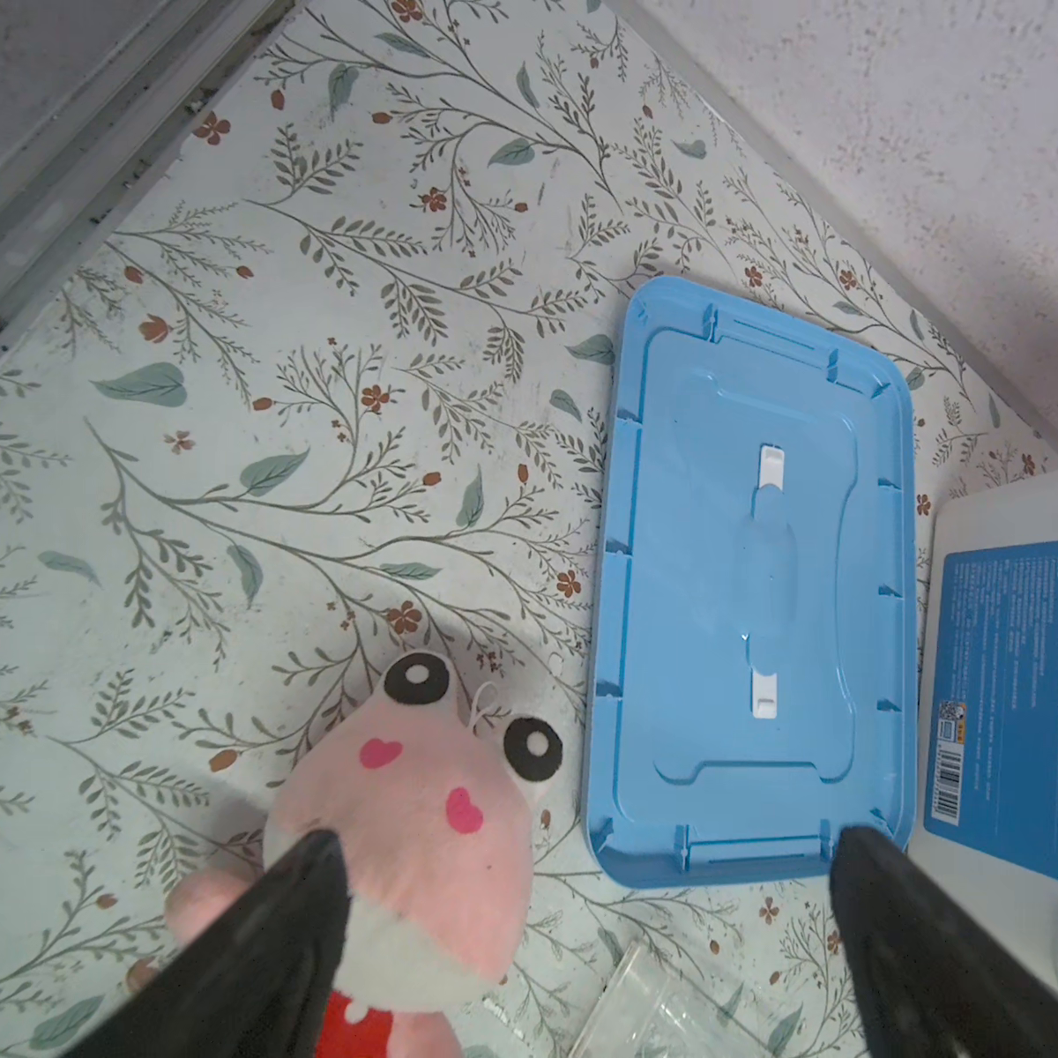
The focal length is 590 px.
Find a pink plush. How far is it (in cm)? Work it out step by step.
Position in the image: (421, 780)
Edge pixels: (264, 831), (529, 889)
Apparent span = √((529 − 264)² + (889 − 831)²) = 271 px
Actual span ≈ 10.3 cm
Distance = focal length × actual span / apparent span = 590 × 10.3 / 271 = 22.4 cm
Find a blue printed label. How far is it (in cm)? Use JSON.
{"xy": [1009, 799], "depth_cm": 35.3}
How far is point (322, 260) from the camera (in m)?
0.303
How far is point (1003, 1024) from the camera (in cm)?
6.1
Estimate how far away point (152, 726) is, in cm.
25.2
